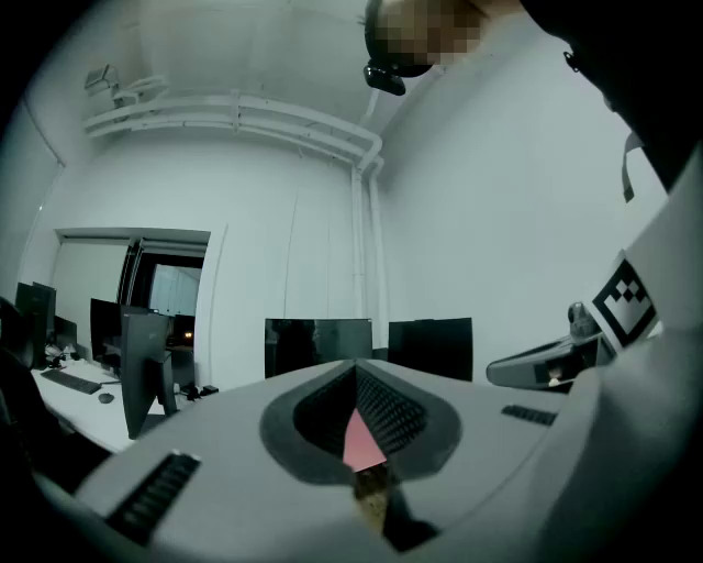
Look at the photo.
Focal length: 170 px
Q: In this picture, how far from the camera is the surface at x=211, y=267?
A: Approx. 86.0 cm
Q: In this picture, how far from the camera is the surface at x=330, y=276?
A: Approx. 122.4 cm
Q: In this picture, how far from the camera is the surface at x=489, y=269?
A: Approx. 81.1 cm
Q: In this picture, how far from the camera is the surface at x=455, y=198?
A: Approx. 103.4 cm
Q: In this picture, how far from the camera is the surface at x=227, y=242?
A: Approx. 94.7 cm
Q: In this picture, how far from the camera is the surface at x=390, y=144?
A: Approx. 181.5 cm
